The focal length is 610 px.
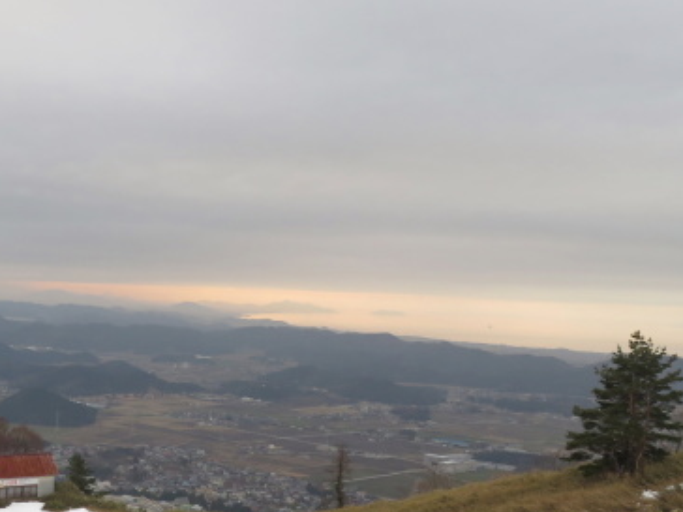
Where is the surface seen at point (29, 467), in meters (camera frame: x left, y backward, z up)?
(21.54, -36.89, -14.67)

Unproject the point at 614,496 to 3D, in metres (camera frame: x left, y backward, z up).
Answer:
(-8.01, -20.84, -7.71)

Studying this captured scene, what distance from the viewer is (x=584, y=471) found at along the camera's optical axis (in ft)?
90.9

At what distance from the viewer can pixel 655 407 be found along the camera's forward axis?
1056 inches

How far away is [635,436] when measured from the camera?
26.3m

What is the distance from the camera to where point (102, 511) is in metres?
25.0

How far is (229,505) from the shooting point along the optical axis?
58225 mm

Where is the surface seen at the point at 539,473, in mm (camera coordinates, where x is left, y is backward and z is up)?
(-8820, -31255, -10711)

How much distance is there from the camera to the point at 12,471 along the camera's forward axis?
35814 millimetres

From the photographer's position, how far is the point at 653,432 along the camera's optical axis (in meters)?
26.6

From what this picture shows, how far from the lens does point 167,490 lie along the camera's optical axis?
2580 inches

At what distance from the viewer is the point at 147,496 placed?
60.5 m
